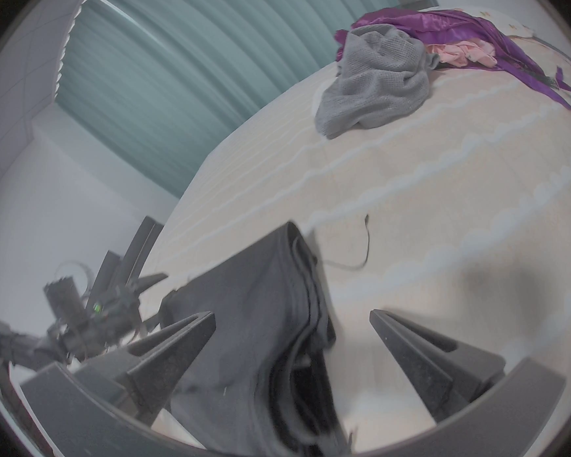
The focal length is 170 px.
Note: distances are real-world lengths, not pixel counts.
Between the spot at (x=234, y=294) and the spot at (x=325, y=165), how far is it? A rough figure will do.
19 centimeters
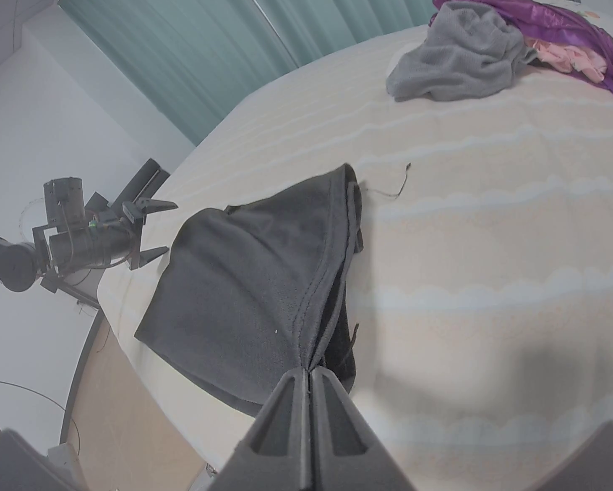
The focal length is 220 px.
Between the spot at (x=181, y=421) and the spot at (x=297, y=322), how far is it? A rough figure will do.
17 centimeters
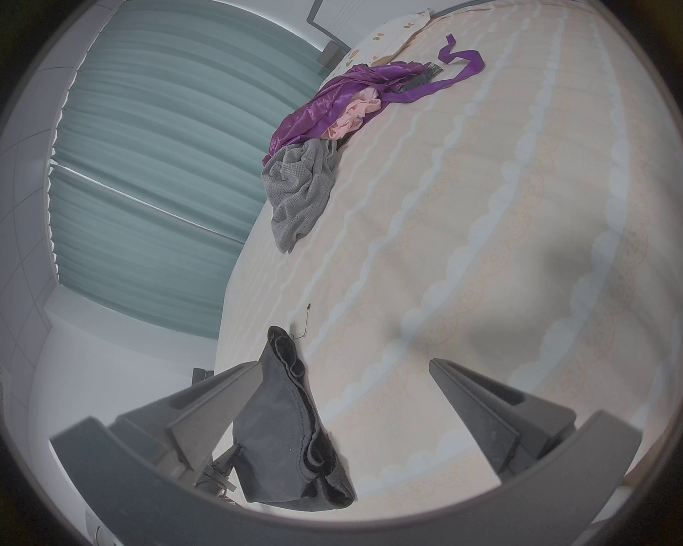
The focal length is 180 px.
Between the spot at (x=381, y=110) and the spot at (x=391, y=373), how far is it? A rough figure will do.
43 centimeters
